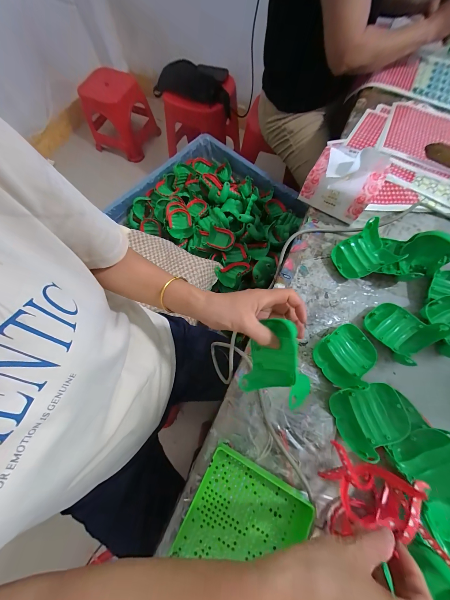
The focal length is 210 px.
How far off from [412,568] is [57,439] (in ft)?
1.15

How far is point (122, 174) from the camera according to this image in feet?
5.01

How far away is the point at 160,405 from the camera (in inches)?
15.96

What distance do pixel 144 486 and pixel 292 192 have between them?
3.062 feet

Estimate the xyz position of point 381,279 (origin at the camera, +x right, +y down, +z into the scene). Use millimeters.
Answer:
(303, -40, 413)

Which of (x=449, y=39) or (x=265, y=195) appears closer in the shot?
(x=449, y=39)

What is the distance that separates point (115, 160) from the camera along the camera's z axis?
1.47 meters

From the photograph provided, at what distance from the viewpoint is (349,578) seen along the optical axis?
17.5 centimetres

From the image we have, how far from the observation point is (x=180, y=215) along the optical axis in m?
0.75

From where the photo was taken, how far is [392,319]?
1.230 feet

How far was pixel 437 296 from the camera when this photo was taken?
381mm

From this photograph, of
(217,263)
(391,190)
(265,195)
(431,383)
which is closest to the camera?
(431,383)

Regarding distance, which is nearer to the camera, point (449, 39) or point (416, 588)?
point (416, 588)

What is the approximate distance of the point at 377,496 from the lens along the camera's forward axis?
0.31 m

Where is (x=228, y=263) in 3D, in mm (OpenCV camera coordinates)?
(12, -117, 687)

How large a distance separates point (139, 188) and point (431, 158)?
0.88m

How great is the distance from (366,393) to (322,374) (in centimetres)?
6.5

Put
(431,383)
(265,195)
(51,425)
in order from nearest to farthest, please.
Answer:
(51,425) < (431,383) < (265,195)

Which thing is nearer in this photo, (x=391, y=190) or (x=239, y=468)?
(x=239, y=468)

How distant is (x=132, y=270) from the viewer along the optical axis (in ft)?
1.05

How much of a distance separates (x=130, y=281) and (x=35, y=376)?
176 millimetres

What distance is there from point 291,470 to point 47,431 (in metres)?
0.33

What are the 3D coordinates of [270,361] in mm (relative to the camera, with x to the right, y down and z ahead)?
(62, 85, 293)
